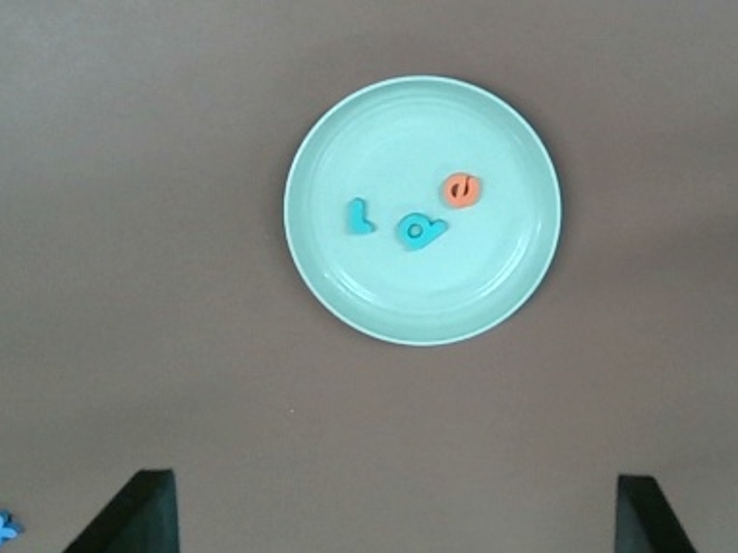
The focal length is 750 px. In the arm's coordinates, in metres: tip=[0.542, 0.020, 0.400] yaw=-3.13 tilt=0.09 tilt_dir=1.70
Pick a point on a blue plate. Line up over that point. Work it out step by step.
Blue plate: pixel (420, 188)
Where the gripper would land: (426, 189)
Offset right in the image ~ -0.005 m
Offset up in the image ~ 0.001 m
Image right, in the arm's axes = (cos(yaw), sin(yaw)) = (cos(-3.13), sin(-3.13)) = (-1.000, -0.012)
Image up, in the arm's axes = (-sin(yaw), cos(yaw)) = (0.012, -1.000)
Move = offset right * image right + offset up * image up = -0.005 * (-1.000, -0.012) + 0.001 * (0.012, -1.000) = (0.005, -0.001) m
Target = tip + move = (0.542, 0.020) + (0.005, -0.001) = (0.547, 0.019) m
Length of the move = sqrt(0.005**2 + (-0.001)**2) = 0.005 m
Lined up before the move (within 0.02 m)? 0.005 < 0.02, so yes
